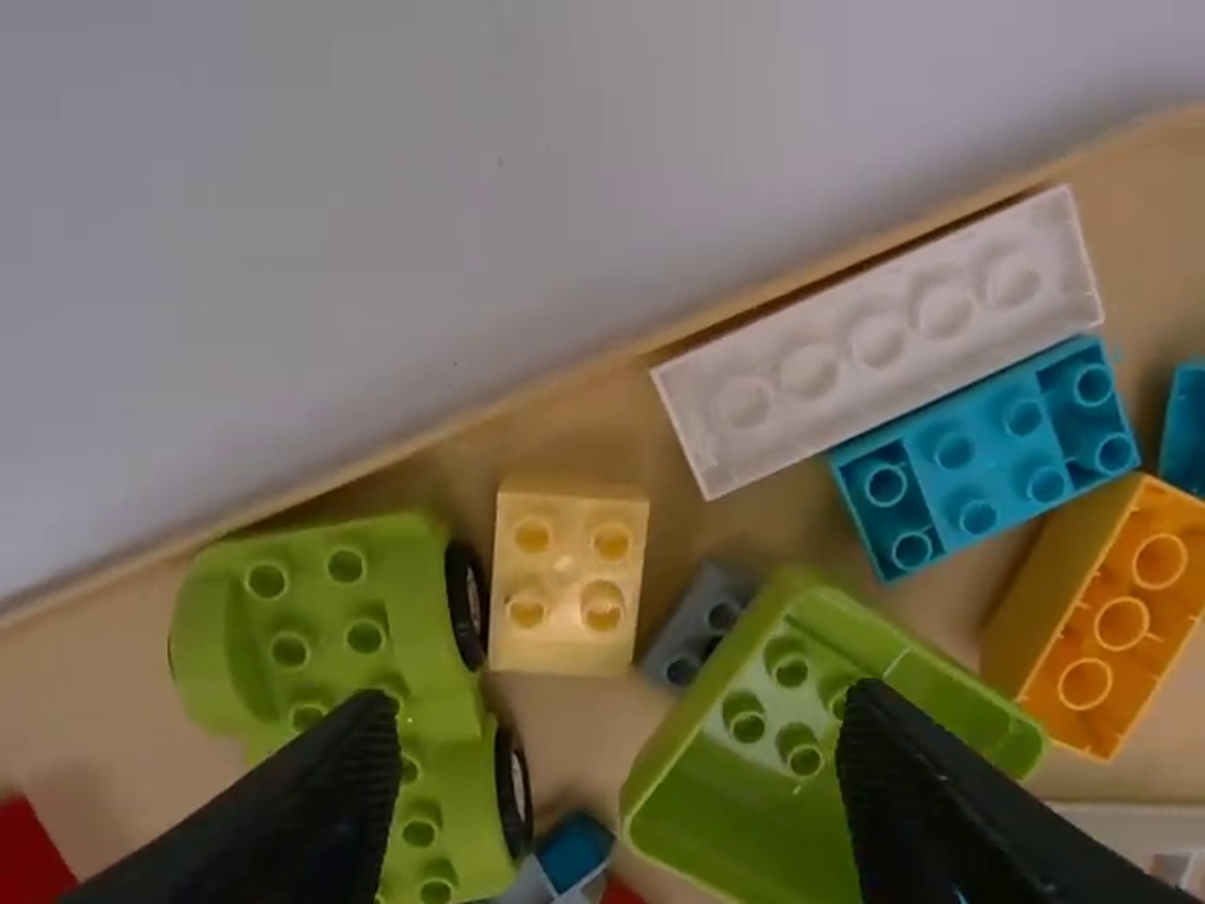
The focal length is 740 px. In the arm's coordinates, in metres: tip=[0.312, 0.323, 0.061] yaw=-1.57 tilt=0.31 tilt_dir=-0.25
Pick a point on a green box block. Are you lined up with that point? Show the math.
Green box block: pixel (729, 799)
Going straight down, the gripper lands at: (597, 568)
Gap right in the image ≈ 0.028 m
Gap up in the image ≈ -0.048 m
Image right, in the arm's axes = (cos(yaw), sin(yaw)) = (cos(-1.57), sin(-1.57)) = (0.001, -1.000)
Image up, in the arm's axes = (-sin(yaw), cos(yaw)) = (1.000, 0.001)
Move = gap right × image right + gap up × image up = 0.028 × (0.001, -1.000) + (-0.048) × (1.000, 0.001) = (-0.048, -0.028) m
Goal = tip + move = (0.312, 0.323) + (-0.048, -0.028) = (0.264, 0.295) m
Distance to move = √((-0.048)² + (-0.028)²) = 0.056 m
Lined up (within 0.02 m)? 0.056 ≥ 0.02, so no
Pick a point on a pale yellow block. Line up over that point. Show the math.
Pale yellow block: pixel (571, 537)
Going straight down, the gripper lands at: (597, 568)
Gap right in the image ≈ -0.005 m
Gap up in the image ≈ 0.008 m
Image right, in the arm's axes = (cos(yaw), sin(yaw)) = (cos(-1.57), sin(-1.57)) = (0.001, -1.000)
Image up, in the arm's axes = (-sin(yaw), cos(yaw)) = (1.000, 0.001)
Move = gap right × image right + gap up × image up = -0.005 × (0.001, -1.000) + 0.008 × (1.000, 0.001) = (0.008, 0.005) m
Goal = tip + move = (0.312, 0.323) + (0.008, 0.005) = (0.320, 0.328) m
Distance to move = √(0.008² + 0.005²) = 0.009 m
Lined up before moving (within 0.02 m)? 0.009 < 0.02, so yes
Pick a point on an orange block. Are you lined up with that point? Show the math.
Orange block: pixel (1098, 613)
Going straight down, the gripper lands at: (597, 568)
Gap right in the image ≈ 0.114 m
Gap up in the image ≈ -0.012 m
Image right, in the arm's axes = (cos(yaw), sin(yaw)) = (cos(-1.57), sin(-1.57)) = (0.001, -1.000)
Image up, in the arm's axes = (-sin(yaw), cos(yaw)) = (1.000, 0.001)
Move = gap right × image right + gap up × image up = 0.114 × (0.001, -1.000) + (-0.012) × (1.000, 0.001) = (-0.012, -0.114) m
Goal = tip + move = (0.312, 0.323) + (-0.012, -0.114) = (0.300, 0.209) m
Distance to move = √((-0.012)² + (-0.114)²) = 0.115 m
Lined up (within 0.02 m)? 0.115 ≥ 0.02, so no
